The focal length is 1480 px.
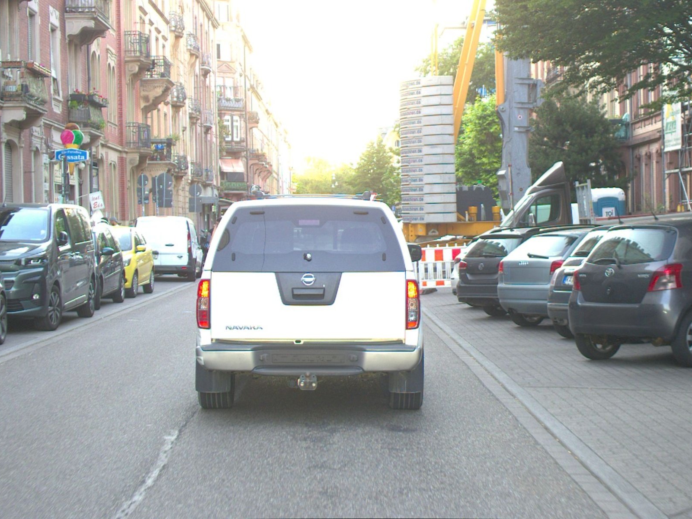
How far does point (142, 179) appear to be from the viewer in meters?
57.5

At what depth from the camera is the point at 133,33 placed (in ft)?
186

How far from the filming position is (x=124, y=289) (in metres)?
29.2

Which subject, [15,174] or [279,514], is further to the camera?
[15,174]

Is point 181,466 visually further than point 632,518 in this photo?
Yes

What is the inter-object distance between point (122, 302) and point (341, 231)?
56.4 ft

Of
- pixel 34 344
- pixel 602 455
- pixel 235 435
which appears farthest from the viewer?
pixel 34 344

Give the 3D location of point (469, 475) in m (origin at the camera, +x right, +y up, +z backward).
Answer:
(0.76, -1.32, -9.14)

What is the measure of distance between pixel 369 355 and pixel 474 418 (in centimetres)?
124

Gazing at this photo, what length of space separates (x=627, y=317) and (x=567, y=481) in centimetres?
639

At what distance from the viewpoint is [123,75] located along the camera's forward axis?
54.7m

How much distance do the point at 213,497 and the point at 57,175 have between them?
34.1 m

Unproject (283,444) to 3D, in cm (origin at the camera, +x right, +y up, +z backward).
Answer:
(-44, -129, -1039)

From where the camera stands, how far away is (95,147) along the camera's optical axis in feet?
139

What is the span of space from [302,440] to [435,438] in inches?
38.0

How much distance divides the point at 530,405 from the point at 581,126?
44609 mm

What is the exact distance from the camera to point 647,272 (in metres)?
15.1

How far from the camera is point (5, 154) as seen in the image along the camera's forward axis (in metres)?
34.7

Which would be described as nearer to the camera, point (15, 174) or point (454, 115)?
point (15, 174)

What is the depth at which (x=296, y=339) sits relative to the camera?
11.1m

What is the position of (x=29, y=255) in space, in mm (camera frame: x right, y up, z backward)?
(-4420, 51, -20758)

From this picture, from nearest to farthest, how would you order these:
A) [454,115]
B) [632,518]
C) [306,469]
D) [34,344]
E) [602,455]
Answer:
[632,518]
[306,469]
[602,455]
[34,344]
[454,115]

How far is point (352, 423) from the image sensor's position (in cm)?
1152
